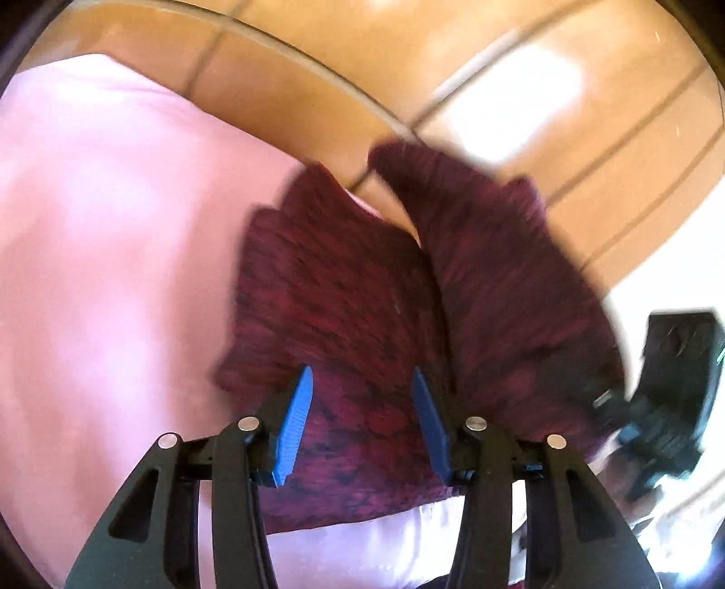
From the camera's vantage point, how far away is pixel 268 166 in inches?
13.53

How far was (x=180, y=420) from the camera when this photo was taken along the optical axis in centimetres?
15.2

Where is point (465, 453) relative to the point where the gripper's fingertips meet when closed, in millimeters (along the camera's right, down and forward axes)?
(29, 7, -65)

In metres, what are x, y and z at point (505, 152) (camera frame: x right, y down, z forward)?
(0.303, -0.318, 0.471)

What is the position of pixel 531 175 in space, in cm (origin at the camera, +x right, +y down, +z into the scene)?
(39.3, -29.5, 51.1)

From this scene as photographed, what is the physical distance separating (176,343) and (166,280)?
54 mm

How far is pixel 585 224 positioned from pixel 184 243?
0.92 m

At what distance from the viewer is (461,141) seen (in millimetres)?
462

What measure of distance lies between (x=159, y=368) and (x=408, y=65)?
20.78 inches

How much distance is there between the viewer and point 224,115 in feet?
1.20

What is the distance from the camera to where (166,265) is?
0.19 metres

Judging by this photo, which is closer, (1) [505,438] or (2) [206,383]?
(1) [505,438]

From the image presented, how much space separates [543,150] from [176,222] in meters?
0.67

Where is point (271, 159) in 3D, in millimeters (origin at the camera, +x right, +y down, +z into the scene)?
(-132, -211, 359)

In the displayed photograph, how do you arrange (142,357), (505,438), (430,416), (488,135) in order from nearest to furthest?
(505,438)
(430,416)
(142,357)
(488,135)

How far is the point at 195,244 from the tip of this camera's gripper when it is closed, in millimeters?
195

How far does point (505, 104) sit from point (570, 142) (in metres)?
0.20

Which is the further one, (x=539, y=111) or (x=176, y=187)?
(x=539, y=111)

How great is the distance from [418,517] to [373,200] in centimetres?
57.0

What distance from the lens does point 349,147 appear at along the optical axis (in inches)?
18.44

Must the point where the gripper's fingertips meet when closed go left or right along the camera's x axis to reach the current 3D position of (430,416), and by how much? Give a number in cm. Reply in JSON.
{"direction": "right", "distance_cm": 2.3}

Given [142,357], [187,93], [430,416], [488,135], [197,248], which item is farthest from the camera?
[488,135]

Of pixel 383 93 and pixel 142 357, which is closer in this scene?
pixel 142 357

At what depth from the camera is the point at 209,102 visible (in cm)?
33.9

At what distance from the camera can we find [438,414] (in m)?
0.08

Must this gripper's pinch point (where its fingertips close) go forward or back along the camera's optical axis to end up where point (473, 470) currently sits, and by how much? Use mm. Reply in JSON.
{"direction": "back", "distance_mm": 73}

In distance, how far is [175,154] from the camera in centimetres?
23.9
